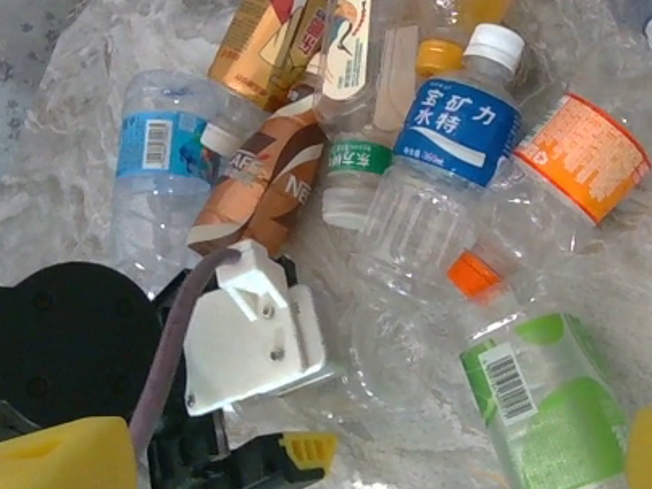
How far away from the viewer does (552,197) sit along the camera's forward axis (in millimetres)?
294

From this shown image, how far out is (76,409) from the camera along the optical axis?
0.209 m

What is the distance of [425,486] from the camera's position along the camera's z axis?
35.9cm

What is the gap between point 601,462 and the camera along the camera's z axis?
25.7cm

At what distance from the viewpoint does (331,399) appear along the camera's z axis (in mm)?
408

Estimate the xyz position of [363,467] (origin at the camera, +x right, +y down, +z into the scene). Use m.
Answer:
(0.023, 0.133, 0.384)

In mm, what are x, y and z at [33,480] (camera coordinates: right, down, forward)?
(-33, 26, 75)

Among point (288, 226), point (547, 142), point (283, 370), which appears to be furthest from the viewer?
point (288, 226)

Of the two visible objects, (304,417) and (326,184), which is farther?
(304,417)

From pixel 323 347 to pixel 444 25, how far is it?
0.678 feet

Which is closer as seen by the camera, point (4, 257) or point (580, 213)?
point (580, 213)

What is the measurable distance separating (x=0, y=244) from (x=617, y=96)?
2.085ft

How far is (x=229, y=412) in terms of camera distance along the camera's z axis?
45.4cm

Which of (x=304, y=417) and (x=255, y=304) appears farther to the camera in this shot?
(x=304, y=417)

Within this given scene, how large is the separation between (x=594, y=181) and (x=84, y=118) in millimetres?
532

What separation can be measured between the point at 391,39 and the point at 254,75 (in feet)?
0.349

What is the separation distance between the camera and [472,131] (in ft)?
1.056

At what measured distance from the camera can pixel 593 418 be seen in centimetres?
26.5

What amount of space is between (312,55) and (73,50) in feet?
1.238

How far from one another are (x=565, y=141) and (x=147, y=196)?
30.6 cm

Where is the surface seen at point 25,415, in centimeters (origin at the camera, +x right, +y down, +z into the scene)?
(-9.0, 5.1, 19.8)

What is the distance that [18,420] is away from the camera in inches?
7.96

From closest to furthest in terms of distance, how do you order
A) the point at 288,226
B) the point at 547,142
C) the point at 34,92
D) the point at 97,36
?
1. the point at 547,142
2. the point at 288,226
3. the point at 97,36
4. the point at 34,92
